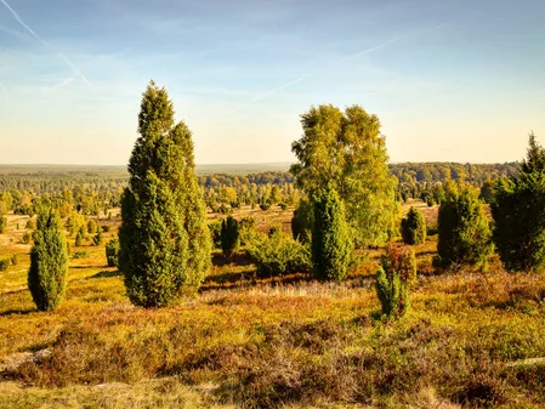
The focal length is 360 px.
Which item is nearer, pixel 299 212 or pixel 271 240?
pixel 271 240

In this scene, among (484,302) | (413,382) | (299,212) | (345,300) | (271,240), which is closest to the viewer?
(413,382)

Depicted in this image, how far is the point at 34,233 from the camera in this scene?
16410mm

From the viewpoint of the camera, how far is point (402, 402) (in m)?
6.04

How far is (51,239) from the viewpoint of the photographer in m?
16.5

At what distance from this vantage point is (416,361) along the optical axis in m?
7.25

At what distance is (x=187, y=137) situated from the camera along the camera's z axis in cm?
1510

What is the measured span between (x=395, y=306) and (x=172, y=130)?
10584 millimetres

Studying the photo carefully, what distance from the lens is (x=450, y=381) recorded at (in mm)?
6581

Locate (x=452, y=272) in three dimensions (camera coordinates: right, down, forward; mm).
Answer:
(9490, 3609, 19948)

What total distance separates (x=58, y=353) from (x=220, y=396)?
447cm

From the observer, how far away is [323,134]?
2846 centimetres

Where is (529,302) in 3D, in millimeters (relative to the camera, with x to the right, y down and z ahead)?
(7612, 2920, 11296)

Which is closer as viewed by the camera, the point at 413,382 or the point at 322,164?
the point at 413,382

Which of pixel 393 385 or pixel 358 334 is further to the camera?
pixel 358 334

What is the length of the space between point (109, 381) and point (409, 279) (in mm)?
12684

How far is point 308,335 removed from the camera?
961 cm

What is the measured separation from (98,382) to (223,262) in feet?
84.3

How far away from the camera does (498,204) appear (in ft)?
57.4

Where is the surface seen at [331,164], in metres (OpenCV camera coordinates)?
(4.64, -3.16, 29.06)

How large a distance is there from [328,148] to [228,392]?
24.8 meters

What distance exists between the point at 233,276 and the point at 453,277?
14.2m

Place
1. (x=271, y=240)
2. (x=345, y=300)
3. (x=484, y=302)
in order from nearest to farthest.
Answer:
(x=484, y=302), (x=345, y=300), (x=271, y=240)
